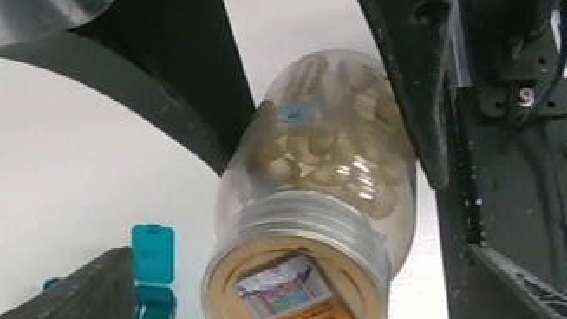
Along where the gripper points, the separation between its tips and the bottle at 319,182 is 0.02 m.
